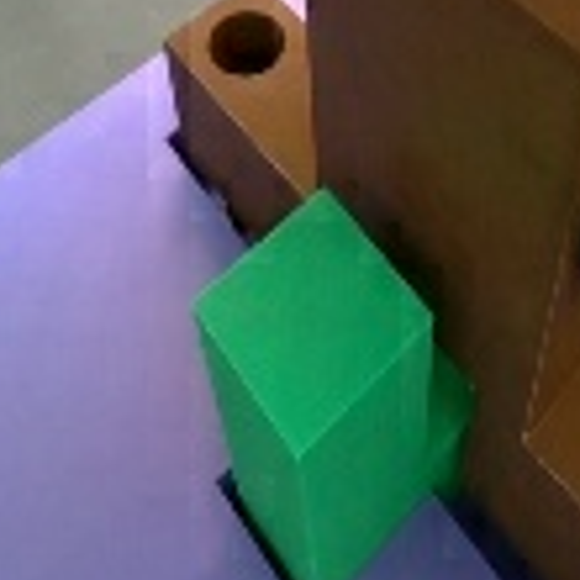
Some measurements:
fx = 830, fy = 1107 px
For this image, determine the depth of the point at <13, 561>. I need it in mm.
Depth: 189 mm.

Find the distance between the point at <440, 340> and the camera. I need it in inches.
Around 6.7 in.

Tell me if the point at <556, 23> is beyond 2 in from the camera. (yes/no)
yes

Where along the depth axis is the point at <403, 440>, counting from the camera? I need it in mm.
About 158 mm from the camera.

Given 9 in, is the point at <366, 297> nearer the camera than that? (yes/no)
yes

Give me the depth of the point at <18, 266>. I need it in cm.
It's 22.4 cm away.

